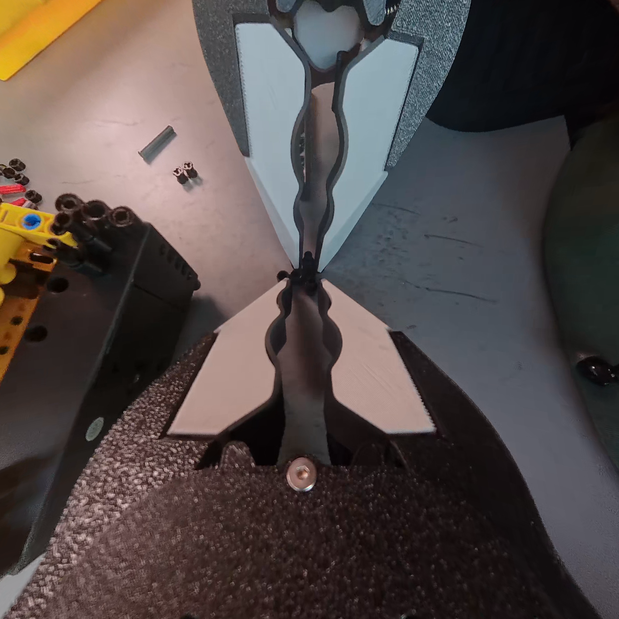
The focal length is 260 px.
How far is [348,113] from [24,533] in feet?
0.555

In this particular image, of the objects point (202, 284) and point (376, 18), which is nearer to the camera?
point (376, 18)

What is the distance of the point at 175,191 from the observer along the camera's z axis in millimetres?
178

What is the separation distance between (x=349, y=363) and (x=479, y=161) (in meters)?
0.194

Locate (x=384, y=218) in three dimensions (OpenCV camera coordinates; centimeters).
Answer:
(5.0, -6.1, 17.4)

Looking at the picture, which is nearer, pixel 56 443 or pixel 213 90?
pixel 56 443

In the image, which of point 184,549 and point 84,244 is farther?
point 84,244

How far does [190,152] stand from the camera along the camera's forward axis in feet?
0.615

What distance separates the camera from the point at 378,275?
16.3cm

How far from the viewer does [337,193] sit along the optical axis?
12.3 centimetres

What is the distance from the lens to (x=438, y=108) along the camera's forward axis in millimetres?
188

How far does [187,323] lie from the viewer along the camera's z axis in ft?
0.506

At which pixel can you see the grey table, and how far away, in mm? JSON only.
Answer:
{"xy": [435, 268], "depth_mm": 165}

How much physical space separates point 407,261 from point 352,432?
0.126 metres

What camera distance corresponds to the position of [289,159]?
0.114 m

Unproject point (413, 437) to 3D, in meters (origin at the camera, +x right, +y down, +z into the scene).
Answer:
(0.025, 0.031, 0.063)

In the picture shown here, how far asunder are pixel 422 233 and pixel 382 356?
11.9 centimetres

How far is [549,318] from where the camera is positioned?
156 millimetres
